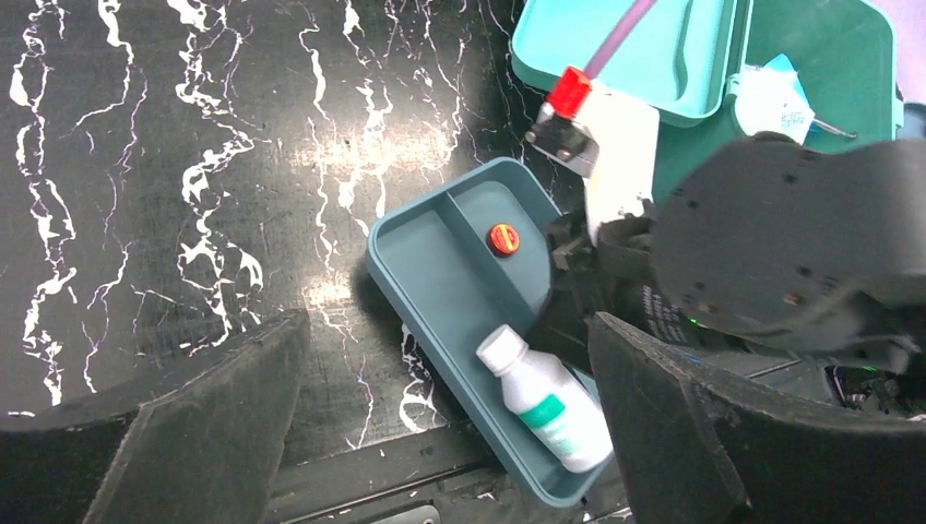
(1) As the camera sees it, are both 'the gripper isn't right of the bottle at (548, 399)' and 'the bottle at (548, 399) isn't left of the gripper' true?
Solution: yes
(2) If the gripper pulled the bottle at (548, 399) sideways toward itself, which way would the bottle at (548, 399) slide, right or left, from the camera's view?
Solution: left
